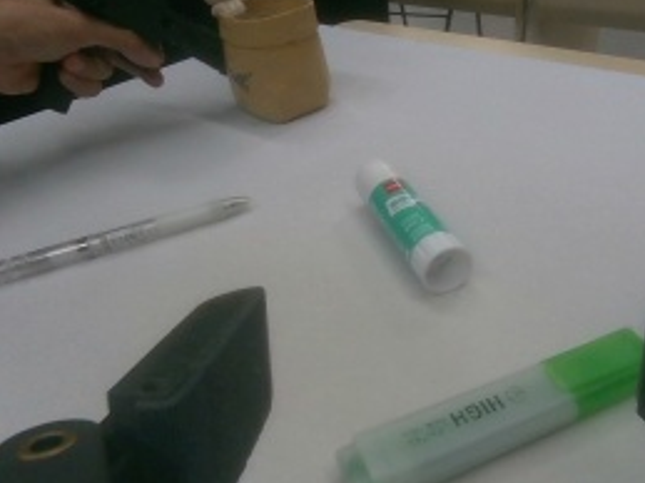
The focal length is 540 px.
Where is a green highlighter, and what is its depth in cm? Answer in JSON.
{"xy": [489, 414], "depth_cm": 18.2}
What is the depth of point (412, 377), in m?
0.218
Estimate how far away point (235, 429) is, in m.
0.080
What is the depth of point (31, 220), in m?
0.340
